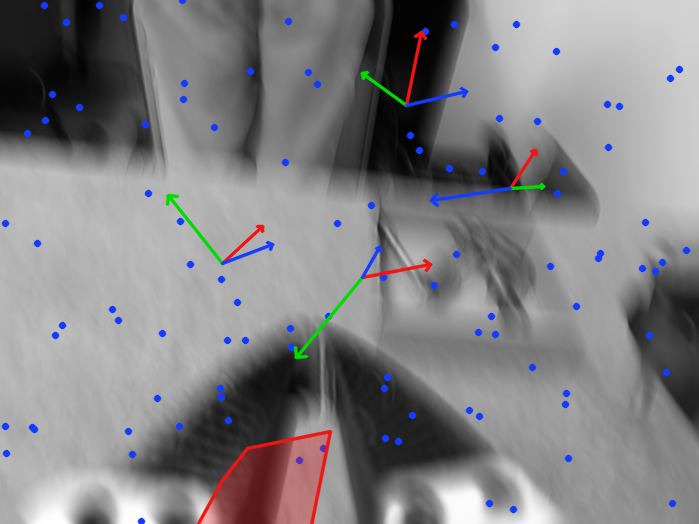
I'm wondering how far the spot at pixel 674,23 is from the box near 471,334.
It's about 36.6 inches.
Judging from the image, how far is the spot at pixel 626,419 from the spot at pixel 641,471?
I'd say 1.4 inches.
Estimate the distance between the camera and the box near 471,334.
Roughly 13.7 inches.
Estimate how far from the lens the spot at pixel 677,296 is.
I'd estimate 8.1 inches.
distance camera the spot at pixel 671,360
It's roughly 8.2 inches from the lens.
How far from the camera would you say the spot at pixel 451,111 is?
About 59.6 inches.
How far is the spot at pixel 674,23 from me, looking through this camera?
The camera is 36.4 inches from the spot at pixel 674,23.
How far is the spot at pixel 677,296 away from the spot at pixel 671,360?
It's about 1.1 inches.
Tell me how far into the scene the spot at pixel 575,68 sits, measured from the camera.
That's 49.8 inches.
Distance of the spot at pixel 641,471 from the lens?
Depth: 12.1 inches.
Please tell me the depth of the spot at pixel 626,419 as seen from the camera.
Somewhere near 13.1 inches.
